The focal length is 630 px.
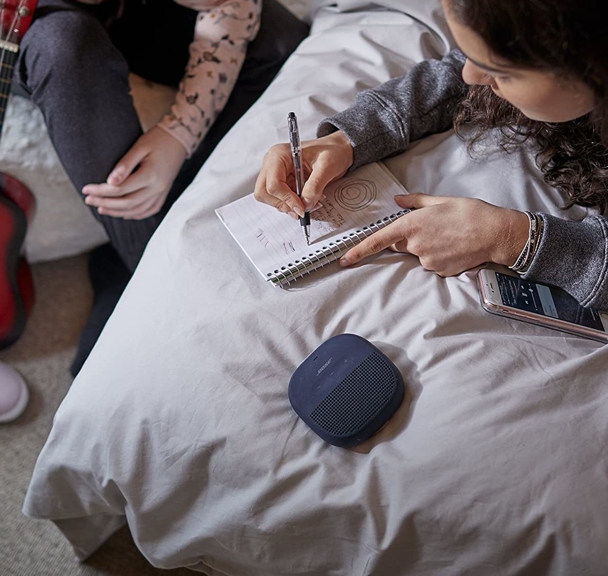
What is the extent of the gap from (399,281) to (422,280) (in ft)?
0.09

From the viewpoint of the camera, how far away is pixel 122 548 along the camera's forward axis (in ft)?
3.26

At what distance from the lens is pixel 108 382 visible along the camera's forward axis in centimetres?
71

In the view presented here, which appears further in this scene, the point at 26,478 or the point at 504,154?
the point at 26,478

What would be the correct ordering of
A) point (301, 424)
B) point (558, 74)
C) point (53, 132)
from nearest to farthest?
point (558, 74) → point (301, 424) → point (53, 132)

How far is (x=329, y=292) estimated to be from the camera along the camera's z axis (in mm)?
733

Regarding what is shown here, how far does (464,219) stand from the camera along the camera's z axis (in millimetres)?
741

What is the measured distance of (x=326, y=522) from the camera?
0.64 m

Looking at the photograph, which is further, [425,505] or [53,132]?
[53,132]

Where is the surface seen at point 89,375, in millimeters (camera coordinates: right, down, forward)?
(-253, 103, 739)

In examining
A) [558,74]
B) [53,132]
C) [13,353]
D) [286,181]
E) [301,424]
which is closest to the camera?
[558,74]

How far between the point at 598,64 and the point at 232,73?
2.25ft

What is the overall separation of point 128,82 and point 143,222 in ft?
0.79

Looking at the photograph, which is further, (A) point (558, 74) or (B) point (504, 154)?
(B) point (504, 154)

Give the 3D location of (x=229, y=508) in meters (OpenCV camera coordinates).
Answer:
(-0.08, 0.24, 0.67)

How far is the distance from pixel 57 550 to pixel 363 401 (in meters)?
0.63

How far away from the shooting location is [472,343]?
0.68 meters

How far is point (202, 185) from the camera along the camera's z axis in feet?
2.84

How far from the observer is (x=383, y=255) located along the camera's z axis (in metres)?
0.78

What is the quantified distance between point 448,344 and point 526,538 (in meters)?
0.20

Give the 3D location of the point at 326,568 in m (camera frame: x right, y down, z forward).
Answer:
(0.02, 0.30, 0.68)

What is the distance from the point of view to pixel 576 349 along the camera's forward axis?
0.70 metres

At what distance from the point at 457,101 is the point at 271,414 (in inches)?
20.2
